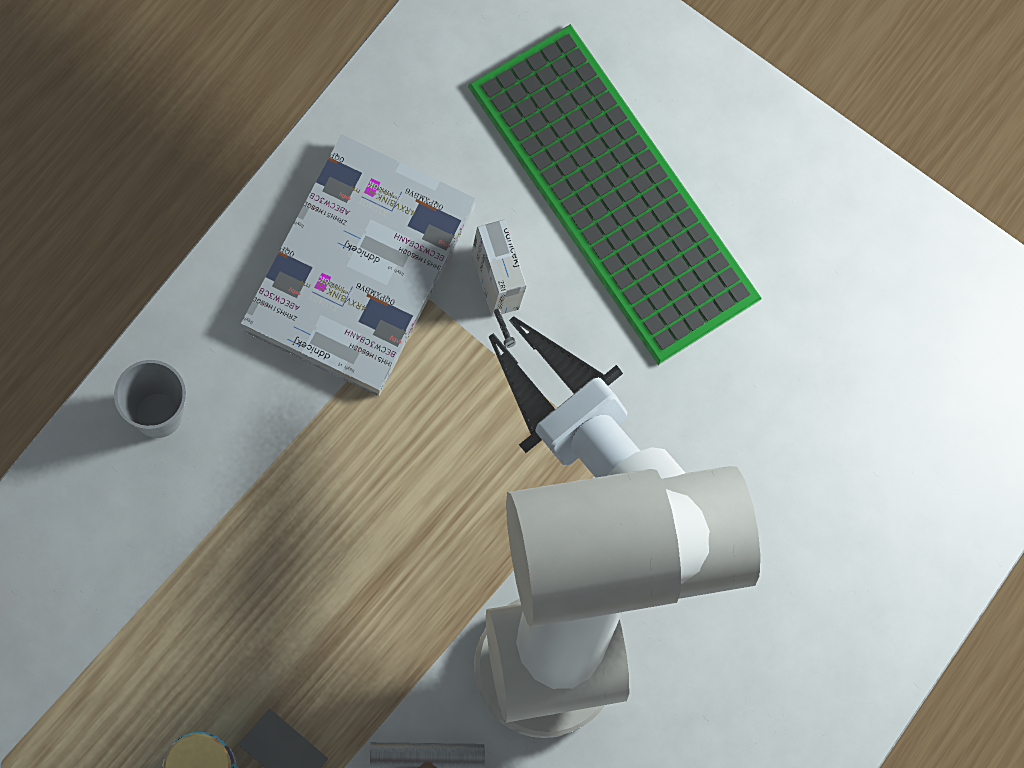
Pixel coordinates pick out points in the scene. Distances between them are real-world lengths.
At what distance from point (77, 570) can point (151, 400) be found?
18.3 cm

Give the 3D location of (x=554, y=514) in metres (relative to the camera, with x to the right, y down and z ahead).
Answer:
(0.032, 0.098, 1.494)

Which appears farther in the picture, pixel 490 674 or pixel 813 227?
pixel 813 227

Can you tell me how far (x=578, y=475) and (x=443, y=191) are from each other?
0.323 meters

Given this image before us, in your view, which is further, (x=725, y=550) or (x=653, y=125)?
(x=653, y=125)

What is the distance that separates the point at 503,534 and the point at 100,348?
1.004 meters

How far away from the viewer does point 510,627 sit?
5.958 ft

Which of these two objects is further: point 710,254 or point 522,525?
point 710,254

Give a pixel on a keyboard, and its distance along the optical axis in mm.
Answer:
(614, 194), 2079 mm

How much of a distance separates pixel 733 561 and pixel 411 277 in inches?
20.58

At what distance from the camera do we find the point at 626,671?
1.816m

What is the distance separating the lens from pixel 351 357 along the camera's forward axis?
78.81 inches

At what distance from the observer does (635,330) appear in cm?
205.8

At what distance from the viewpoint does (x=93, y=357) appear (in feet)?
9.191

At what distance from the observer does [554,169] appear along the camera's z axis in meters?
2.079

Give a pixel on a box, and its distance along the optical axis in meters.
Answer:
[498,267], 1.973 meters

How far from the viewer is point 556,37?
2.117 meters

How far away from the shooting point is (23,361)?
9.159 feet

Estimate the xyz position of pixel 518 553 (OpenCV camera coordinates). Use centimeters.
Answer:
(0.5, 13.0, 152.9)
